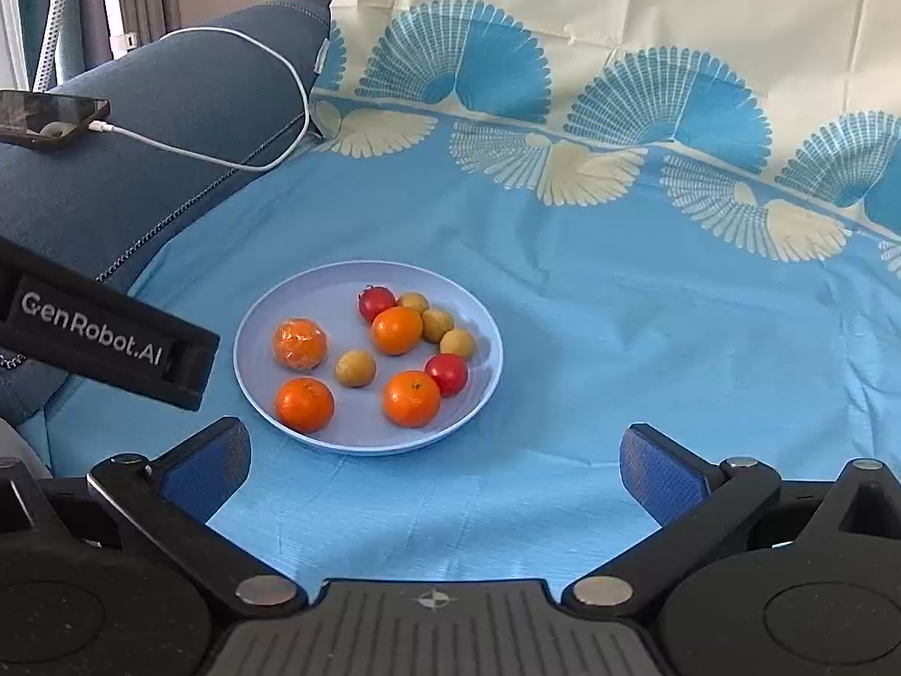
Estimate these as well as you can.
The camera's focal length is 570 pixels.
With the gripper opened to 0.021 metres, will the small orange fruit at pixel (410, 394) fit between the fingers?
No.
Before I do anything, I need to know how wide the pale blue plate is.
0.194 metres.
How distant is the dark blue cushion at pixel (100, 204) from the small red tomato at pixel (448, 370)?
0.315 metres.
